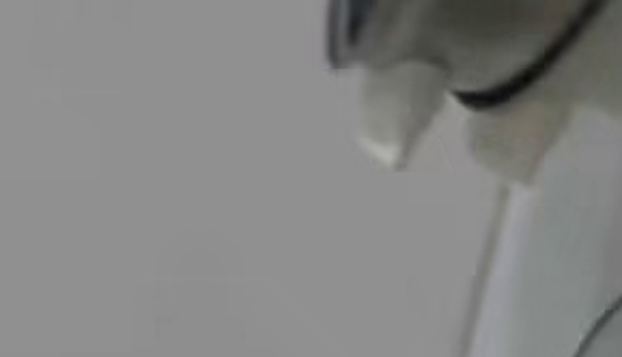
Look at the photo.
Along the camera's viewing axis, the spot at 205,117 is 62.3 cm out.
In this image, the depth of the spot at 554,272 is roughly 54.1 cm.
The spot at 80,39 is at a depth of 60.5 cm.
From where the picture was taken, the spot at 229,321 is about 63.7 cm away.
